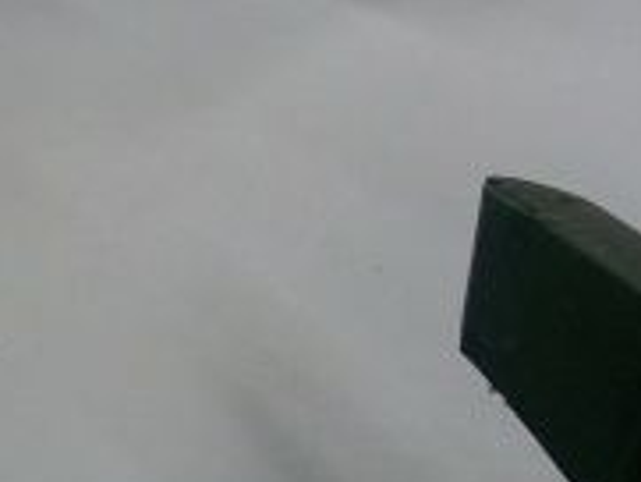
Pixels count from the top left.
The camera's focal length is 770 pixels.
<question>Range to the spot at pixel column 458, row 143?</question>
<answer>21.1 cm</answer>
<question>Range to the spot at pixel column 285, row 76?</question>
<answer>23.4 cm</answer>
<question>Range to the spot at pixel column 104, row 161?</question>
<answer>21.5 cm</answer>
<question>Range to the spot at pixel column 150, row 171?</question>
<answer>21.1 cm</answer>
